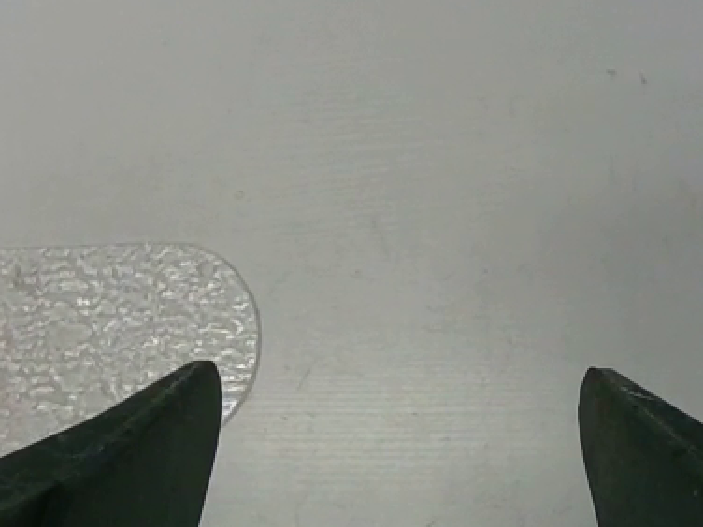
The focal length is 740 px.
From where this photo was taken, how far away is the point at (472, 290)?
The point at (472, 290) sits about 37.2 centimeters away.
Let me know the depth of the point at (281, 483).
I'd say 37.4 centimeters.
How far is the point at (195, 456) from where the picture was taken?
Approximately 13.3 centimeters.
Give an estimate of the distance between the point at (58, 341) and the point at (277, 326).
The distance is about 13.2 centimeters.
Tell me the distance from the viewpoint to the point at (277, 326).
Estimated at 39.7 centimeters.
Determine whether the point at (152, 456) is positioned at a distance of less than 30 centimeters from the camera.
yes
